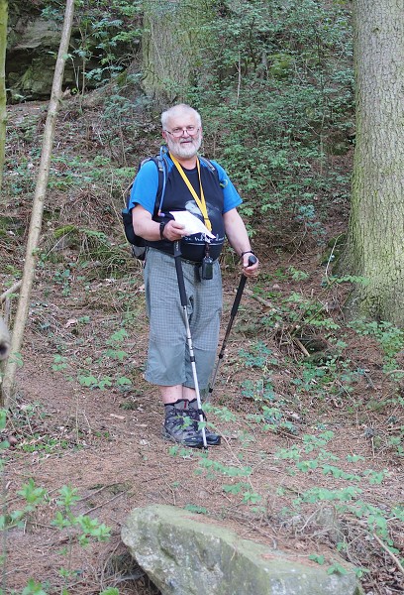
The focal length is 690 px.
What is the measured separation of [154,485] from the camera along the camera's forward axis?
3941 millimetres

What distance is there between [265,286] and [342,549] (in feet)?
15.5

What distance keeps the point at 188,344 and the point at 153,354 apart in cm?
25

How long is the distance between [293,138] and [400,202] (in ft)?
10.3

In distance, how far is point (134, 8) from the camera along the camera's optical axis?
31.3 feet

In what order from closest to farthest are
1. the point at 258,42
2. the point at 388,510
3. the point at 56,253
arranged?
the point at 388,510
the point at 56,253
the point at 258,42

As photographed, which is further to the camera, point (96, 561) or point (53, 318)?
point (53, 318)

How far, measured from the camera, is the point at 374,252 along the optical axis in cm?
671

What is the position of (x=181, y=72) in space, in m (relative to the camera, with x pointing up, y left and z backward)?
(3.32, 0.30, -10.25)

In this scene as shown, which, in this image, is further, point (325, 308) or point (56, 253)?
point (56, 253)

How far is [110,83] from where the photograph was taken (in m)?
11.1

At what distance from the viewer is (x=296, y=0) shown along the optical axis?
9.22 m

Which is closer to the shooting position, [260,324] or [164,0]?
[260,324]

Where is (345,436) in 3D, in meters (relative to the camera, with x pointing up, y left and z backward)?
(-1.11, -1.14, -5.53)

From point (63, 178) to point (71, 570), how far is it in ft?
21.1

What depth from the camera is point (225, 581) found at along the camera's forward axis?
9.89ft

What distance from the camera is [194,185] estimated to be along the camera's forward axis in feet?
15.5

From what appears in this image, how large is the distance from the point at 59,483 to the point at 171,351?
3.85 ft

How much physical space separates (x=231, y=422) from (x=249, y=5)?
244 inches

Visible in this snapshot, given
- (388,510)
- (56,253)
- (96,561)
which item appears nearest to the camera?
(96,561)

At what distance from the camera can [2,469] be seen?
390 centimetres

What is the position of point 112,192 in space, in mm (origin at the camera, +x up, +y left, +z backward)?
(1314, 1127, -8711)

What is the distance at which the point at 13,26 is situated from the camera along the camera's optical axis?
12.6 m
